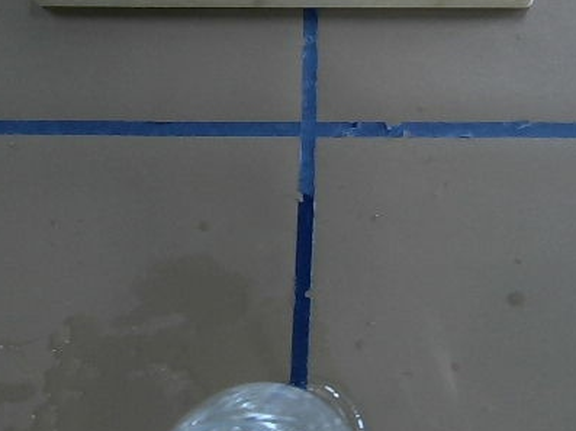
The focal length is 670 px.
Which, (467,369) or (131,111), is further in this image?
(131,111)

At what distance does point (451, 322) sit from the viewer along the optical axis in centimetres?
38.9

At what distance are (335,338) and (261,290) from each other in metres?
0.053

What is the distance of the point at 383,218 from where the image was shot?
40.6cm

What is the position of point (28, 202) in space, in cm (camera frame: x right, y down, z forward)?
(-16.6, -0.9, 44.2)

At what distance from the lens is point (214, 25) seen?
0.447 meters

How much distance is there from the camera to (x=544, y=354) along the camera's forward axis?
37.8cm

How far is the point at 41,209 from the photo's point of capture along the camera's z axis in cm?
44.0

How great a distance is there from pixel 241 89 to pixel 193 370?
17.8 cm

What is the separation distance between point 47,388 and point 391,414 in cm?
20.6

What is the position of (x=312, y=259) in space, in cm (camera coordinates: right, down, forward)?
(1.5, 2.6, 40.8)

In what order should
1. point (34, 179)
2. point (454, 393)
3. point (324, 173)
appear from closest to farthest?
point (454, 393) < point (324, 173) < point (34, 179)

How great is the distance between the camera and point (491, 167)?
402 millimetres

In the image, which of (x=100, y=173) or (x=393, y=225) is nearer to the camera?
(x=393, y=225)

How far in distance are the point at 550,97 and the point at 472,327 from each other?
0.150 meters

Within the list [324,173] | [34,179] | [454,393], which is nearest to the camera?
[454,393]

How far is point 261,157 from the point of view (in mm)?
425

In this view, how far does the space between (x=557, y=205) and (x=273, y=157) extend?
6.93 inches

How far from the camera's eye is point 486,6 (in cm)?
41.7

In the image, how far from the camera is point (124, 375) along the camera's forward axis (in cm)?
41.2

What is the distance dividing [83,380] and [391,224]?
0.680ft

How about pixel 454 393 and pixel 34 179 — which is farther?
pixel 34 179

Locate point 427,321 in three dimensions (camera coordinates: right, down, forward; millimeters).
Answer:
(82, 62, 392)
